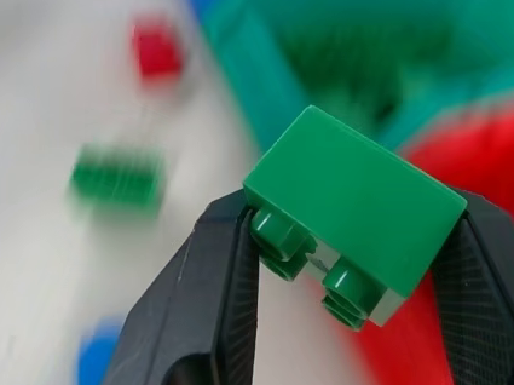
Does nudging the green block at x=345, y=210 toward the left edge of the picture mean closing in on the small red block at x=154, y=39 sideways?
yes
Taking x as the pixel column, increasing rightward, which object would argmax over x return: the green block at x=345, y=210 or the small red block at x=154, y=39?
the green block
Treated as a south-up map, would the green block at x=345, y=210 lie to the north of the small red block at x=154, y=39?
yes
